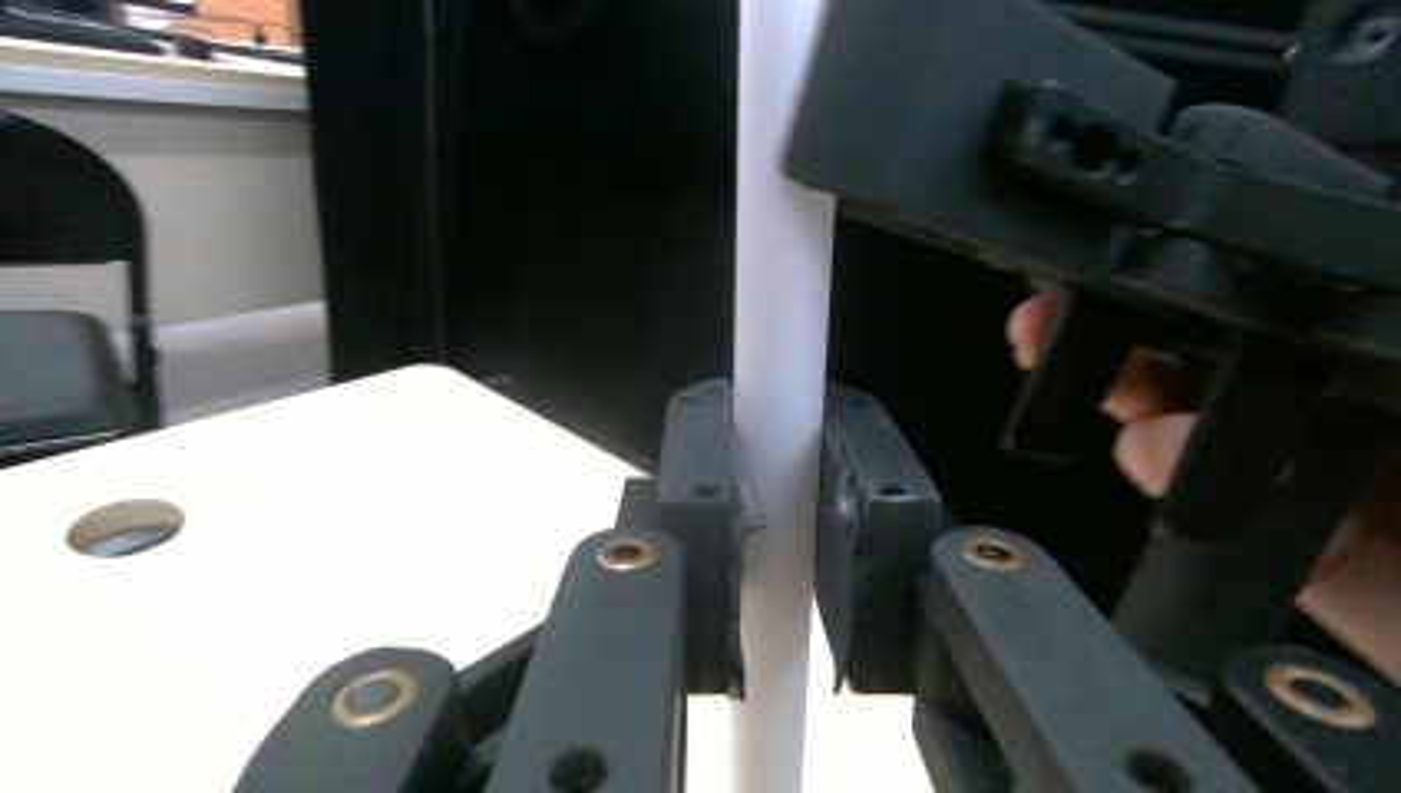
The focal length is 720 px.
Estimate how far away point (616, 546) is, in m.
0.07
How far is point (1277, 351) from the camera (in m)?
0.08
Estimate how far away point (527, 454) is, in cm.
49.6
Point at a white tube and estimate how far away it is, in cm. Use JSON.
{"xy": [771, 718], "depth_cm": 11.2}
